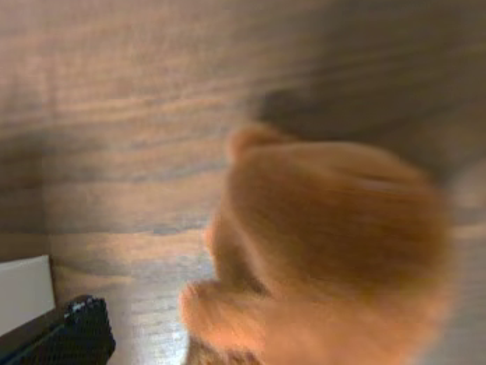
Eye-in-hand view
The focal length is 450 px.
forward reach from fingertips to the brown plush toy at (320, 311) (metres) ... 0.028
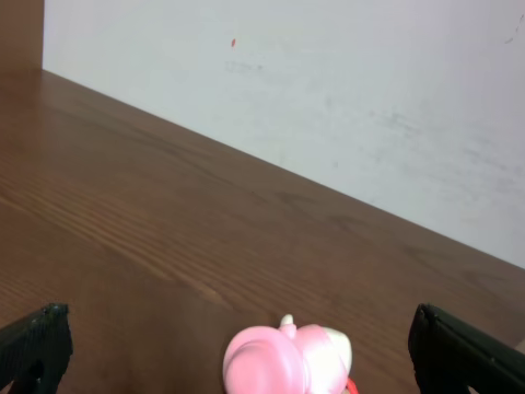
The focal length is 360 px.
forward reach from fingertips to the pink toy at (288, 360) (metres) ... 0.089
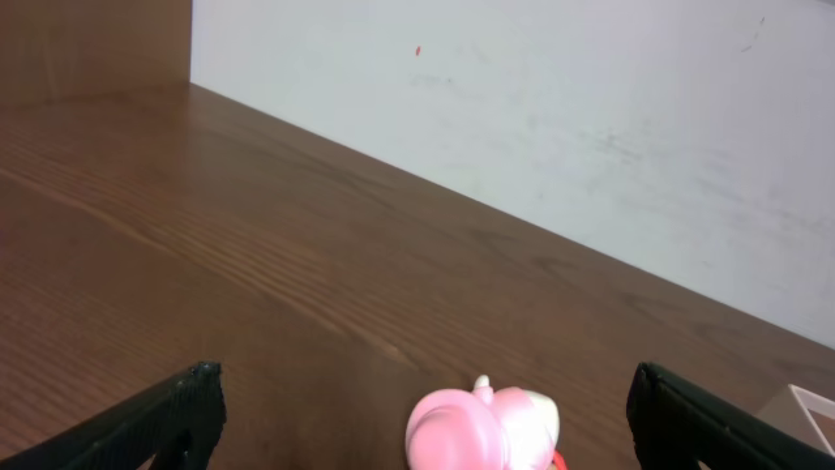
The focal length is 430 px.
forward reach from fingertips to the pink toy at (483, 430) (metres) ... 0.084
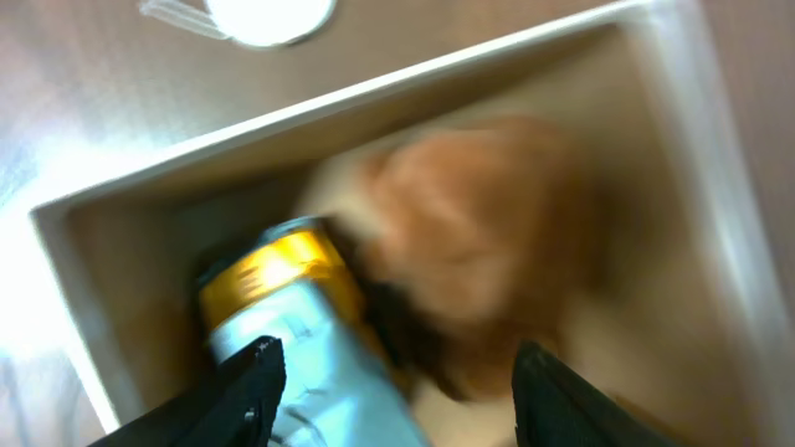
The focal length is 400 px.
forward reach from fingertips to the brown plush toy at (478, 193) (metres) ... 0.053
